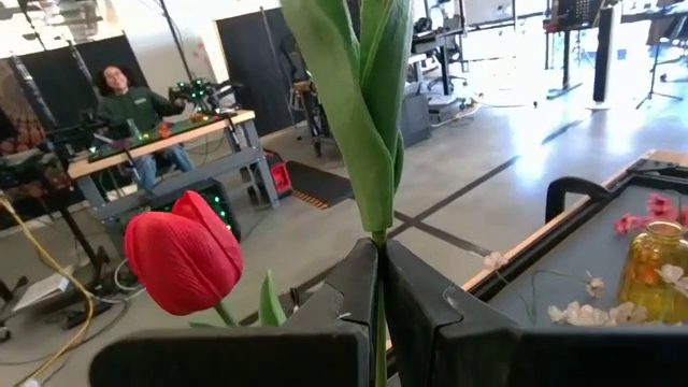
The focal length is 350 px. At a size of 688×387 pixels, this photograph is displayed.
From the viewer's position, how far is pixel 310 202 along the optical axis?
9.642ft

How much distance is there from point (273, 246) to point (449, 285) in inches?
96.14

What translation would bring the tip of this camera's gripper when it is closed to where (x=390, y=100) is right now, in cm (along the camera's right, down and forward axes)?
(0.2, -4.6, -1.2)

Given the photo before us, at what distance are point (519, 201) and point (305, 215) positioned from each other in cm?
154.9

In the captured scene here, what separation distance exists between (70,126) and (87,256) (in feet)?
3.209

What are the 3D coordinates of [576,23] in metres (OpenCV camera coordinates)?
(2.311, -1.753, 3.473)

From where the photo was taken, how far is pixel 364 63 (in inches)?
3.73

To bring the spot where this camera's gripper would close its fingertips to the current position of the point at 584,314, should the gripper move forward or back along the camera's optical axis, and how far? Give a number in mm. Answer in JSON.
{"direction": "forward", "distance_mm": 286}

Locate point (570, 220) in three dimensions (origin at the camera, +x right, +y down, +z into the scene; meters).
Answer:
(0.383, 0.041, 0.595)

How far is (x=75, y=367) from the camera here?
5.796 feet

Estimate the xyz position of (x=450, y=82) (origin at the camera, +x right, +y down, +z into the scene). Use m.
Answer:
(1.370, -1.520, 4.601)

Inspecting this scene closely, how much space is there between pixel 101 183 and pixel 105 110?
60.0 cm

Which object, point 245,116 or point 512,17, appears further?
point 512,17

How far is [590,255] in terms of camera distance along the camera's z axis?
525 mm

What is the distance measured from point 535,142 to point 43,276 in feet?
13.554

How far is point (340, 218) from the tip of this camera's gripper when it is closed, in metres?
2.480

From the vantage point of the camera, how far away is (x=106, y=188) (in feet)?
8.012

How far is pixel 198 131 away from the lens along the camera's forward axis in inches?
96.21

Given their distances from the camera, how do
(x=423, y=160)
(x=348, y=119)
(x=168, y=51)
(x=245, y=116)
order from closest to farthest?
(x=348, y=119)
(x=245, y=116)
(x=423, y=160)
(x=168, y=51)

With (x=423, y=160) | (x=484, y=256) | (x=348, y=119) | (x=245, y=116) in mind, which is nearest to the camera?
(x=348, y=119)

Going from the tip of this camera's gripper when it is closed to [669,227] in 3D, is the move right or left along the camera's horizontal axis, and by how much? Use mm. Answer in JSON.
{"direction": "right", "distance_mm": 350}

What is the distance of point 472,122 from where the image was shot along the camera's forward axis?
398.8 cm

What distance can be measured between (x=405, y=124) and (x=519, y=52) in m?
2.279

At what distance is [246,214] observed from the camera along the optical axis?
9.795ft

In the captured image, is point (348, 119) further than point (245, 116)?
No

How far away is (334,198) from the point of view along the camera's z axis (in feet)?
9.519
